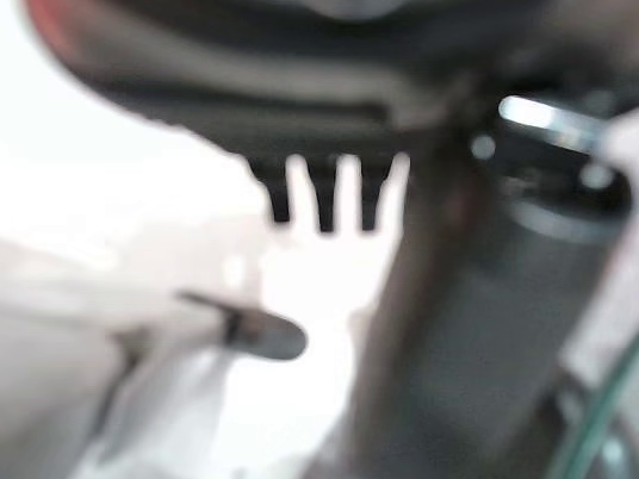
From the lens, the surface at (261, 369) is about 49.5 centimetres away.
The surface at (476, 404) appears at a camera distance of 6.7 centimetres.
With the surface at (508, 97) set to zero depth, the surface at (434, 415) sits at 2.3 centimetres.
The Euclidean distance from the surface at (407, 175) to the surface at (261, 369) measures 46.4 centimetres.
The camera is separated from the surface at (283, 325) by 49.6 centimetres.
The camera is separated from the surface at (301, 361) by 50.5 centimetres.
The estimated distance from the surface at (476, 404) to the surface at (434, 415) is 1.0 centimetres.
